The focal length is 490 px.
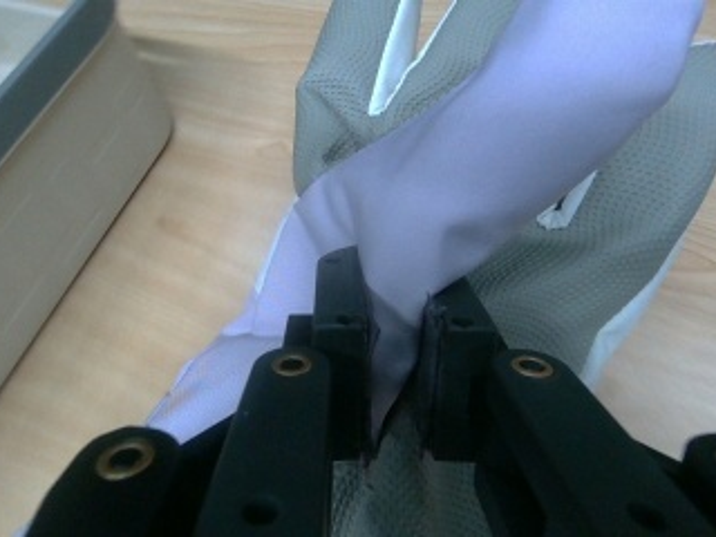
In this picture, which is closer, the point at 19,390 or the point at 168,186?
the point at 19,390

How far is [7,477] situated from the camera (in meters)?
0.193

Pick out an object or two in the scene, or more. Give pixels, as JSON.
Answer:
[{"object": "lavender glove", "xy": [486, 168]}]

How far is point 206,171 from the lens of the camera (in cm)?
25.1

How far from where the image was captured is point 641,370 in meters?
0.185

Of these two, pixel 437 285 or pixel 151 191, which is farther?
pixel 151 191

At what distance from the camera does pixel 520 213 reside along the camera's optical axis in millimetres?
80

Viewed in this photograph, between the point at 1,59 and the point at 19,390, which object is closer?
the point at 19,390

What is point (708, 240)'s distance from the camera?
0.669 ft

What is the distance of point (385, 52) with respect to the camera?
0.117 metres

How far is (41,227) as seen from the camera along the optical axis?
198 mm

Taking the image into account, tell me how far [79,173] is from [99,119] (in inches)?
0.99

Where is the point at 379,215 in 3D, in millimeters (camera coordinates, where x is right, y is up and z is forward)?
(4, 9, 86)

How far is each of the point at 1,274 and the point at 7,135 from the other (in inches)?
2.23

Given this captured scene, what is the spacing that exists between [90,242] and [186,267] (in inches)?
1.98

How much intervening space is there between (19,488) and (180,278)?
10.7 centimetres

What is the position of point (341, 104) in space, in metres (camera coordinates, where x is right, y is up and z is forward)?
(-0.004, 0.040, 0.119)

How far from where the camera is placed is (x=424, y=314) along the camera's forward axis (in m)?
0.088
